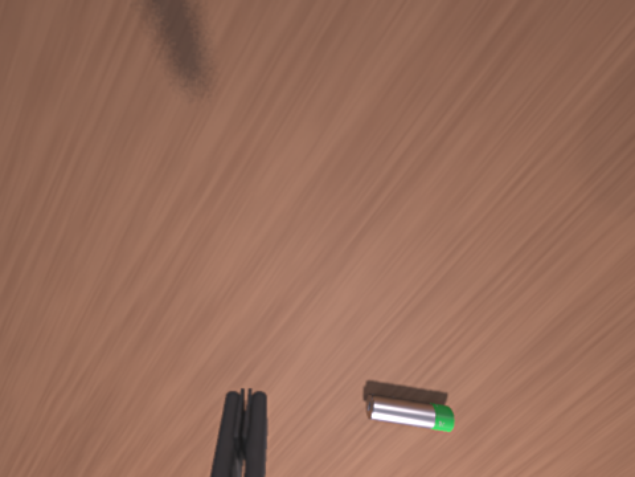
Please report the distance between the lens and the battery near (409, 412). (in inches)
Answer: 8.3in
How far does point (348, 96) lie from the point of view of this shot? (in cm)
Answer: 15.6cm
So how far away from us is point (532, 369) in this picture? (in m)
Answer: 0.221m
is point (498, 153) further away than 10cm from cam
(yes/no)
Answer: yes
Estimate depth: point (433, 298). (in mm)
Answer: 198mm
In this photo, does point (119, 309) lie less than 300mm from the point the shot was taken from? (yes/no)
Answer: yes
